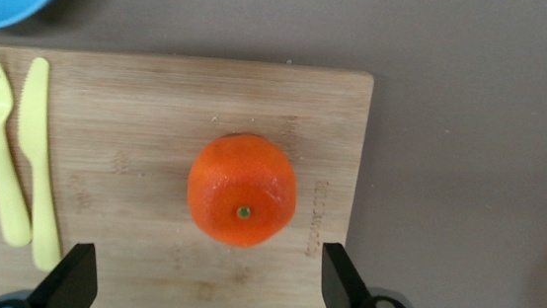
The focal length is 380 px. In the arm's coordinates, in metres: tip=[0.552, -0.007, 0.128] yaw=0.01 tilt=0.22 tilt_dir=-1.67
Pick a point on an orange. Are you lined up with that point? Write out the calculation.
Orange: pixel (243, 190)
Spot straight below the gripper: (219, 172)
Error right in the image ≈ 0.014 m
Error up in the image ≈ -0.009 m
Image right, in the arm's axes = (cos(yaw), sin(yaw)) = (cos(0.01), sin(0.01)) = (1.000, 0.010)
Image up, in the arm's axes = (-sin(yaw), cos(yaw)) = (-0.010, 1.000)
Move = error right × image right + error up × image up = 0.014 × (1.000, 0.010) + (-0.009) × (-0.010, 1.000) = (0.014, -0.009) m
New position = tip + move = (0.552, -0.007) + (0.014, -0.009) = (0.566, -0.016) m
Length of the move = √(0.014² + (-0.009)²) = 0.017 m
Lined up (within 0.02 m)? 0.017 < 0.02, so yes
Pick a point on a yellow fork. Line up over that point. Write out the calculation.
Yellow fork: pixel (2, 165)
Spot straight below the gripper: (219, 172)
Error right in the image ≈ -0.165 m
Error up in the image ≈ -0.014 m
Image right, in the arm's axes = (cos(yaw), sin(yaw)) = (cos(0.01), sin(0.01)) = (1.000, 0.010)
Image up, in the arm's axes = (-sin(yaw), cos(yaw)) = (-0.010, 1.000)
Move = error right × image right + error up × image up = -0.165 × (1.000, 0.010) + (-0.014) × (-0.010, 1.000) = (-0.165, -0.016) m
New position = tip + move = (0.552, -0.007) + (-0.165, -0.016) = (0.387, -0.023) m
Length of the move = √((-0.165)² + (-0.016)²) = 0.166 m
Already lined up (within 0.02 m)? 0.166 ≥ 0.02, so no
